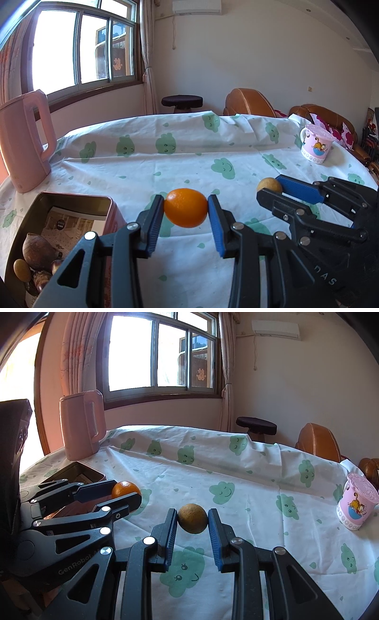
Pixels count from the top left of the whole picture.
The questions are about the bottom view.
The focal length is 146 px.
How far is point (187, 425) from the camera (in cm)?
173.6
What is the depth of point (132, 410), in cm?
114.7
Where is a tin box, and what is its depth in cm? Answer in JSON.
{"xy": [81, 470], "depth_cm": 26.8}
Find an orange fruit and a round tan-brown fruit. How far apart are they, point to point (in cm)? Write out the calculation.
Orange fruit: pixel (125, 490), depth ~ 14.7 cm
Round tan-brown fruit: pixel (192, 518), depth ~ 11.3 cm
Difference across the image ~ 7.5 cm
Depth difference = 14.7 - 11.3 = 3.4 cm
Straight-line distance = sqrt(difference across the image**2 + depth difference**2) = sqrt(7.5**2 + 3.4**2) = 8.2 cm
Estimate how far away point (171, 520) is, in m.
0.10
